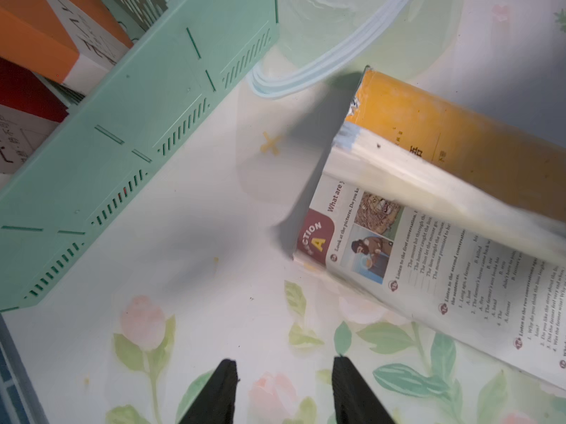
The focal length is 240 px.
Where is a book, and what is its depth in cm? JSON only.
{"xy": [491, 270], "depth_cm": 18.0}
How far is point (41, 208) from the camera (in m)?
0.154
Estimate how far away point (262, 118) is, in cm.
22.5
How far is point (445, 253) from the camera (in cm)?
18.4
